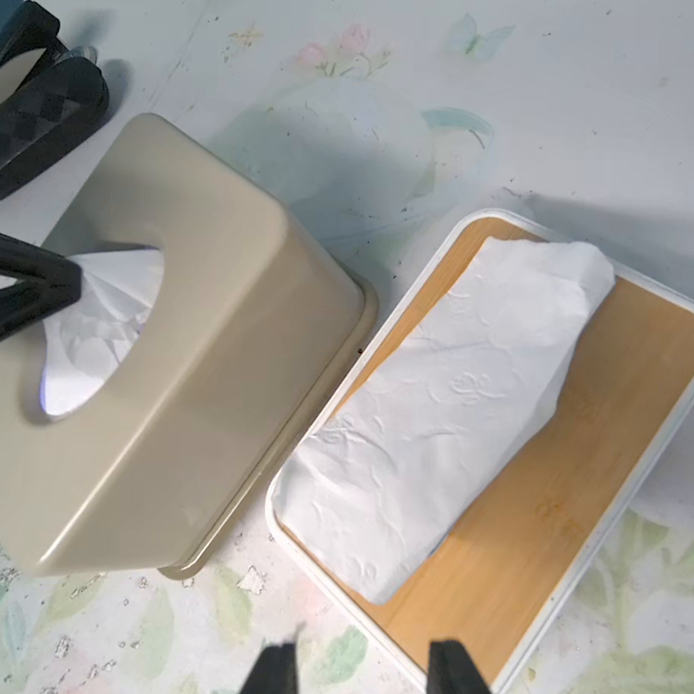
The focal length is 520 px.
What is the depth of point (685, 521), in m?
0.238
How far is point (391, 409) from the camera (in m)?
0.181
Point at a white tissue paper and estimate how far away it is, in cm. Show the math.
Location: (378, 483)
Edges: (313, 554), (596, 248)
Size in pixels = sqrt((596 - 313)^2 + (554 - 248)^2) = 417 px
True size: about 13.8 cm
Distance from the camera = focal length * true size / size in pixels = 520 * 13.8 / 417 = 17.2 cm
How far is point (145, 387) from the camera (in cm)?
21.9
